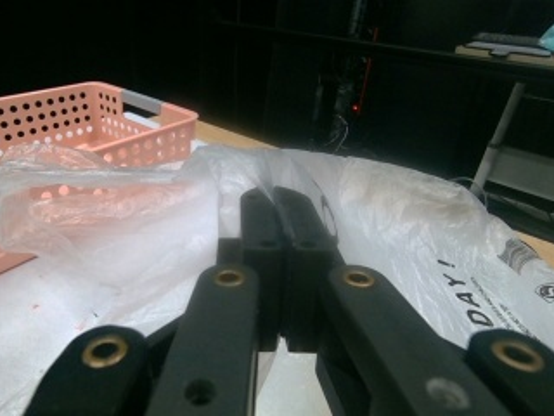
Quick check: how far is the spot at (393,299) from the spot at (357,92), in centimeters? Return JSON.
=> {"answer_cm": 204.3}
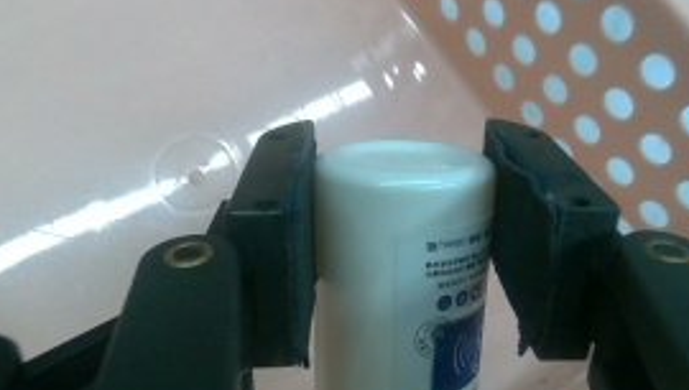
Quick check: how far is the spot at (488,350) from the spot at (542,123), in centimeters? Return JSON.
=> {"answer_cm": 7.4}
